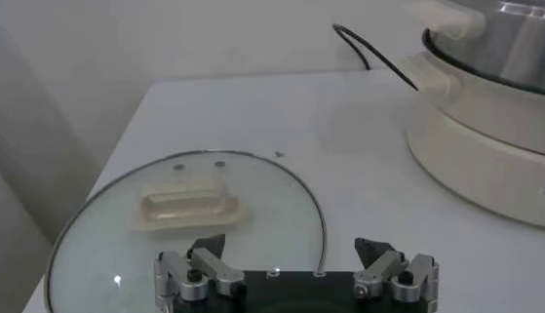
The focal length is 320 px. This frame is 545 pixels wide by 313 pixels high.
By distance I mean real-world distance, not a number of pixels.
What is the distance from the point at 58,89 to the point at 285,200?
55.0cm

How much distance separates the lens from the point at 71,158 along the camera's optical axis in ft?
2.412

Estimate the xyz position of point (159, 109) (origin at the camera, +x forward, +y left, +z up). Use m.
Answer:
(0.557, 0.196, 0.080)

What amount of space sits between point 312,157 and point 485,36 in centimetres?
23.1

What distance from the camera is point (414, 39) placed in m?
0.620

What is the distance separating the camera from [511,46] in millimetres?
276

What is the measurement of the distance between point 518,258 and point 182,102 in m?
0.518

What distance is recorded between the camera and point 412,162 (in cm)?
42.5

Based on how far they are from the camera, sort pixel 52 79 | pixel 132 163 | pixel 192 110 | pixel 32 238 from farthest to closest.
pixel 32 238, pixel 52 79, pixel 192 110, pixel 132 163

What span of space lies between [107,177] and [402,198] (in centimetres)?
37.2

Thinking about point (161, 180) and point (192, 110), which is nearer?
point (161, 180)

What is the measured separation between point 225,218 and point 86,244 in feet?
0.478

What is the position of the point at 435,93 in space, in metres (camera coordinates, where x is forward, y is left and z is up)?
(0.329, -0.167, 0.065)

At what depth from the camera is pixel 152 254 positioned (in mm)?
311

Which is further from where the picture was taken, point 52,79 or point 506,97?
point 52,79

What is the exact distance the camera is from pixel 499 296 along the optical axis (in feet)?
0.912

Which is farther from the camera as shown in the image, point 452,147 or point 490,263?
point 452,147

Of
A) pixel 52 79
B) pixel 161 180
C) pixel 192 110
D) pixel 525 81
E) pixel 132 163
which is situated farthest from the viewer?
pixel 52 79

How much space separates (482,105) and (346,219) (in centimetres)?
17.5

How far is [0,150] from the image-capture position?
0.710 meters

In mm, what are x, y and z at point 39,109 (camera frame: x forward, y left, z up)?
(659, 480, 96)

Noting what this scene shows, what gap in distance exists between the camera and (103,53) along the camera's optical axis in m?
0.604

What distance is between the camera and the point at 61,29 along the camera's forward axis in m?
0.575
